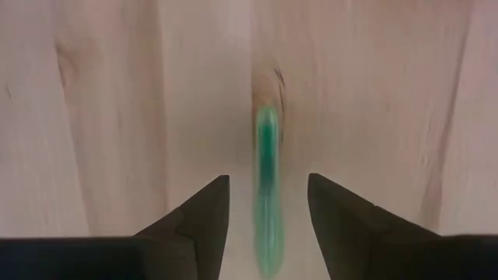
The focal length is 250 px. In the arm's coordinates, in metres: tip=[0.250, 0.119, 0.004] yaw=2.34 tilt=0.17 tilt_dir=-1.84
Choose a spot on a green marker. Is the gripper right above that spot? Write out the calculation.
Green marker: at (267, 152)
Where the gripper would land: (271, 172)
Gap right in the image ≈ -0.002 m
Gap up in the image ≈ 0.011 m
Image right, in the arm's axes = (cos(yaw), sin(yaw)) = (cos(2.34), sin(2.34)) = (-0.696, 0.718)
Image up, in the arm's axes = (-sin(yaw), cos(yaw)) = (-0.718, -0.696)
Move = gap right · image right + gap up · image up = -0.002 · (-0.696, 0.718) + 0.011 · (-0.718, -0.696) = (-0.007, -0.009) m
Target = tip + move = (0.250, 0.119) + (-0.007, -0.009) = (0.243, 0.110) m
Distance to move = √((-0.007)² + (-0.009)²) = 0.011 m
Lined up (within 0.02 m)? 0.011 < 0.02, so yes
